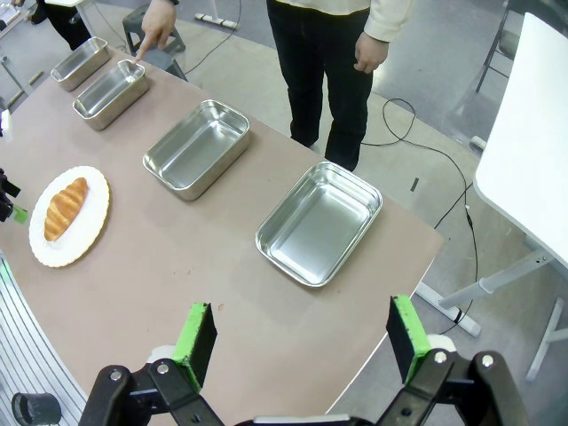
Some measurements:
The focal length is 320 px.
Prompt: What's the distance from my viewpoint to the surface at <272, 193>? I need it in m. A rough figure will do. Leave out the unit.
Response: 0.55

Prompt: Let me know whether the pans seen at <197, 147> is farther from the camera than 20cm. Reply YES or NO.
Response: YES

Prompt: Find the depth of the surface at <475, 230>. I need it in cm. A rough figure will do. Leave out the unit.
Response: 141

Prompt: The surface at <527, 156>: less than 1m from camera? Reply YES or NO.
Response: YES

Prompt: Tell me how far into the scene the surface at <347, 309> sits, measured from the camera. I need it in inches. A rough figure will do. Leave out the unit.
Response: 18

